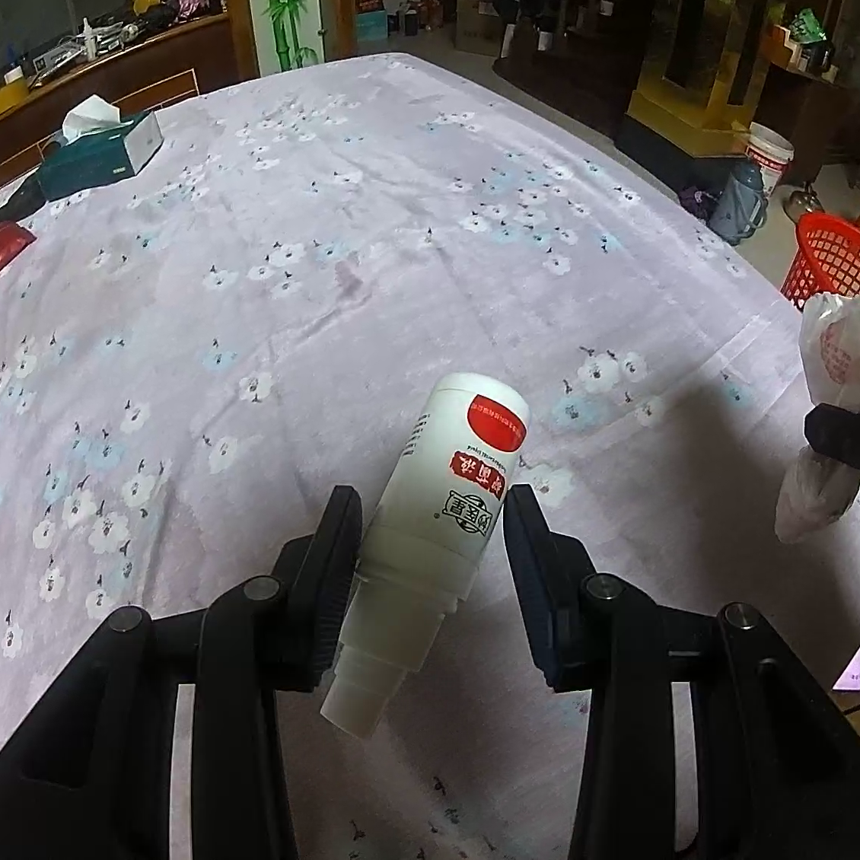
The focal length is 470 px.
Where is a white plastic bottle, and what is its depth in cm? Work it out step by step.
Position in the image: (434, 521)
Edge pixels: (364, 534), (475, 576)
Size in the image = √((475 − 364)² + (576 − 534)²) = 119 px
Actual size ≈ 2.8 cm
Depth = focal length × actual size / size in the image = 470 × 2.8 / 119 = 11.1 cm
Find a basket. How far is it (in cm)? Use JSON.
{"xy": [826, 246], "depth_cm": 34.6}
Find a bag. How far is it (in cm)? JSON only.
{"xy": [814, 494], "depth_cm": 12.2}
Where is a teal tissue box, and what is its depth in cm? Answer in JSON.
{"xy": [116, 154], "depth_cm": 37.9}
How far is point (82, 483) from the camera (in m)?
0.20
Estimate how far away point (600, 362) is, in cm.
24.8
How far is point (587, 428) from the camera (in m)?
0.22
